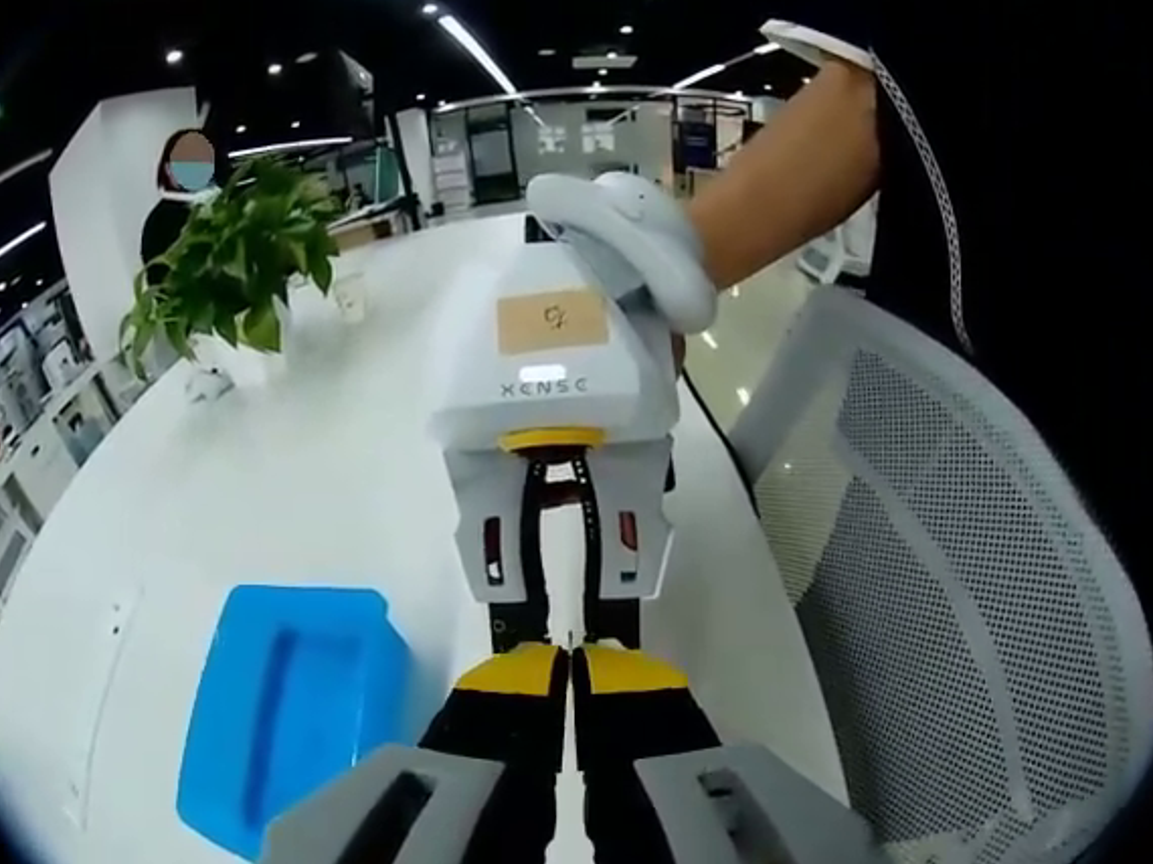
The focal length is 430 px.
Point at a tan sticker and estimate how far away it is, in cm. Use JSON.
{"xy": [565, 318], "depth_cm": 9.4}
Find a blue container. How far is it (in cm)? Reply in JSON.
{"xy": [304, 678], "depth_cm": 20.6}
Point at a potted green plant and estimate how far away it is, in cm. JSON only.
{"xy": [219, 288], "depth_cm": 38.9}
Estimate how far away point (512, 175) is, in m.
5.164
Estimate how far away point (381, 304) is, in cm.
74.1
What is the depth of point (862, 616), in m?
0.217
